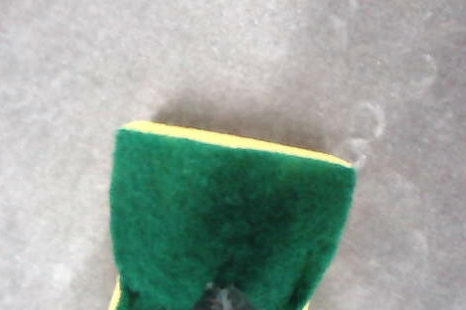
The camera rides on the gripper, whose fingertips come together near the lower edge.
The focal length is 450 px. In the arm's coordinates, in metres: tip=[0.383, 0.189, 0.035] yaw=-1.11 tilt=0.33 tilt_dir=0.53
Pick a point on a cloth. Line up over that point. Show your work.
Cloth: at (233, 210)
Spot straight below the gripper: (222, 283)
Gap right in the image ≈ 0.003 m
Gap up in the image ≈ 0.026 m
Image right, in the arm's axes = (cos(yaw), sin(yaw)) = (cos(-1.11), sin(-1.11)) = (0.445, -0.896)
Image up, in the arm's axes = (-sin(yaw), cos(yaw)) = (0.896, 0.445)
Move = gap right × image right + gap up × image up = 0.003 × (0.445, -0.896) + 0.026 × (0.896, 0.445) = (0.025, 0.009) m
New position = tip + move = (0.383, 0.189) + (0.025, 0.009) = (0.408, 0.198) m
Length of the move = √(0.025² + 0.009²) = 0.027 m
Lined up to begin with (within 0.02 m)? 0.027 ≥ 0.02, so no
